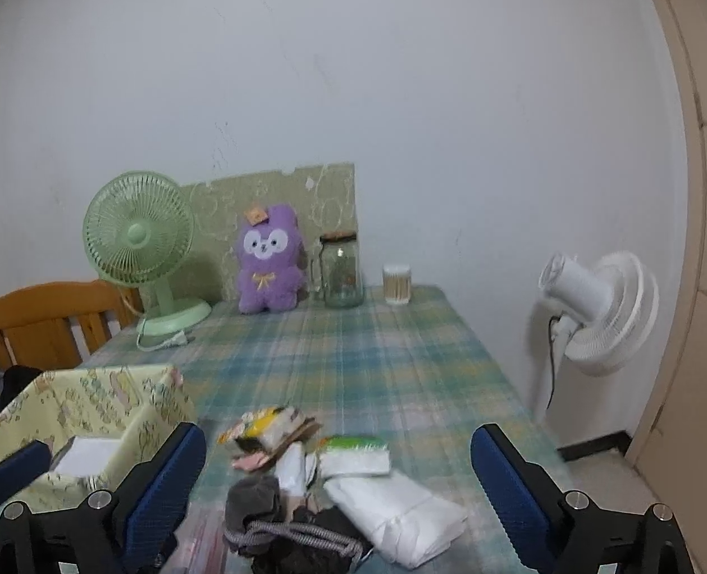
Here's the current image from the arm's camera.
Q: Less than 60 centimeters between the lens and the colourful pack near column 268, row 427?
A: Yes
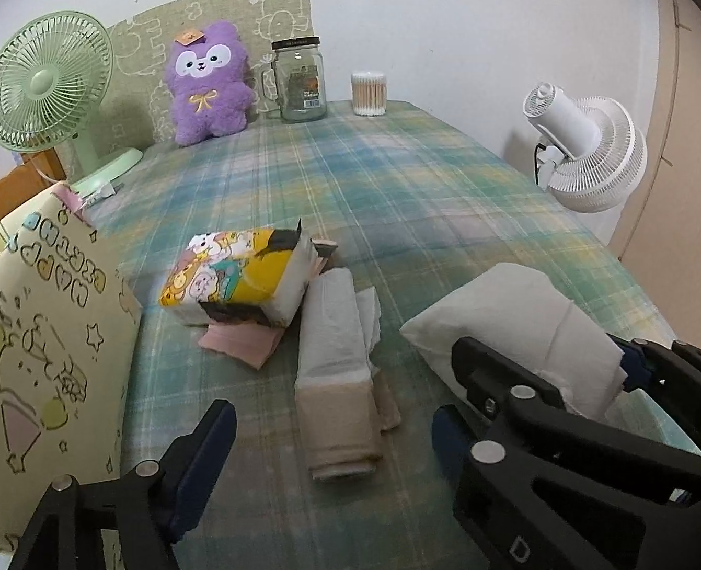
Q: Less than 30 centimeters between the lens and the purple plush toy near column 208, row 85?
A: No
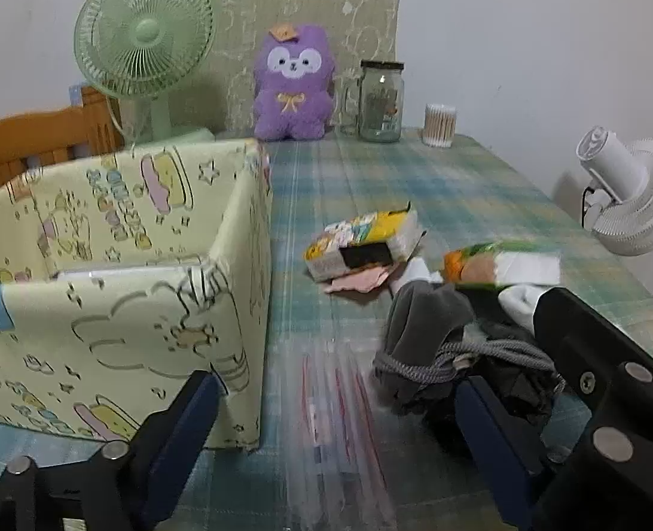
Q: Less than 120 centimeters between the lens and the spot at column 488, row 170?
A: Yes
